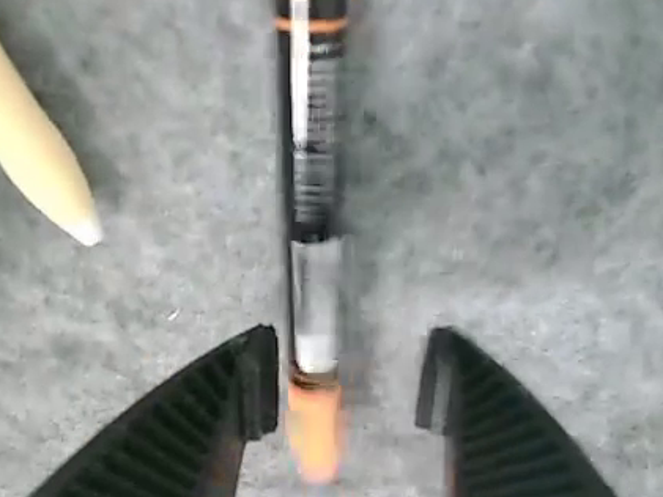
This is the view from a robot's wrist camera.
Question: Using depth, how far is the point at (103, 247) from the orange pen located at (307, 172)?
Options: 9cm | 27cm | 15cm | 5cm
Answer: 5cm

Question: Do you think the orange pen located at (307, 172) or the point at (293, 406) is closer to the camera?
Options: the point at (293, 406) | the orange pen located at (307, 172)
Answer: the orange pen located at (307, 172)

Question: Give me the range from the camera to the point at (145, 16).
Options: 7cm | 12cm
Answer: 12cm

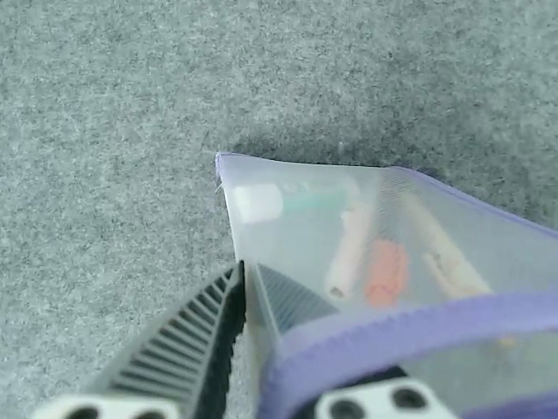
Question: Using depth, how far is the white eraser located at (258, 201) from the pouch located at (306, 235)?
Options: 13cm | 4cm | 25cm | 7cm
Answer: 4cm

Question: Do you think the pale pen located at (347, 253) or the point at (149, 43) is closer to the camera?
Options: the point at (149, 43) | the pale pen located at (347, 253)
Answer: the pale pen located at (347, 253)

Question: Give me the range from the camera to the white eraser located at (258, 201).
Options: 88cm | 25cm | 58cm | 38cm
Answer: 25cm

